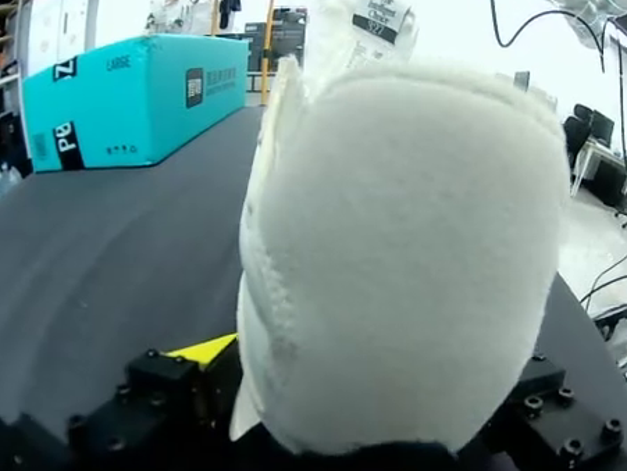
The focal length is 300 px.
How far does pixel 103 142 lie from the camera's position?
0.936ft

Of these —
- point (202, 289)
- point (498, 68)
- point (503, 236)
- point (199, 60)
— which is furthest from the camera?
point (498, 68)

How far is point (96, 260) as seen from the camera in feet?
0.55

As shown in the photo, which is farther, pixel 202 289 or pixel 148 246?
pixel 148 246

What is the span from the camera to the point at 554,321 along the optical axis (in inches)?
5.64

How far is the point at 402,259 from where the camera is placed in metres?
0.04

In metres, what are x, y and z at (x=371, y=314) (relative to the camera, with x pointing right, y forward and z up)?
(0.009, 0.043, -0.012)

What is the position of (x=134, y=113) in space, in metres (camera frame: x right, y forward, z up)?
(-0.207, 0.267, 0.137)

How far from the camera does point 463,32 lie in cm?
219.3

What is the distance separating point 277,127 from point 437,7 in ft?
10.70

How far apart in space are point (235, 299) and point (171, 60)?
310mm

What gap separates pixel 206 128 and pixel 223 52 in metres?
0.15

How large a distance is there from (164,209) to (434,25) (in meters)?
3.18

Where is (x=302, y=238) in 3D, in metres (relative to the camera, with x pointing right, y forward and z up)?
(-0.002, 0.046, 0.000)

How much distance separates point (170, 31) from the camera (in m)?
2.38

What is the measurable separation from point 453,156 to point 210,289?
0.498ft

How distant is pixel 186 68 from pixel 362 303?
0.41 m

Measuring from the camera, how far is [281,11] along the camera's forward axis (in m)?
2.07

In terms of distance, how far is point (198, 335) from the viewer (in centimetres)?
13.2

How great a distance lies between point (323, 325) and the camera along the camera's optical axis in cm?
4.6

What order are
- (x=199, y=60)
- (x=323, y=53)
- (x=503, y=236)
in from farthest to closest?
(x=199, y=60) → (x=323, y=53) → (x=503, y=236)

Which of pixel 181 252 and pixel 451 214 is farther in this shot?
pixel 181 252
